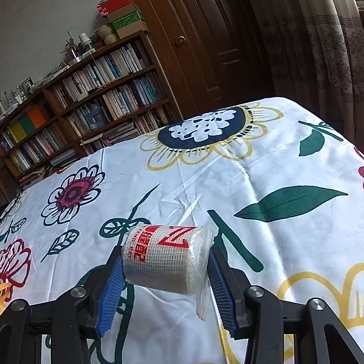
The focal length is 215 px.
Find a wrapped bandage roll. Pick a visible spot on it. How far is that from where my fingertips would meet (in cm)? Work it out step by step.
Where the fingertips would meet: at (171, 254), depth ≈ 12.9 cm
Wrapped bandage roll: at (167, 256), depth ≈ 9.8 cm
Forward = object depth - fingertip depth = 9.8 - 12.9 = -3.1 cm
Right of the fingertips ≈ -0.2 cm
Down from the fingertips ≈ -0.8 cm
Distance = √(forward² + right² + down²) = √((-3.1)² + (-0.2)² + (-0.8)²) = 3.2 cm
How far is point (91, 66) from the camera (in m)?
1.225
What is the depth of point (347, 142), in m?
0.196
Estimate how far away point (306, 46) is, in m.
0.812
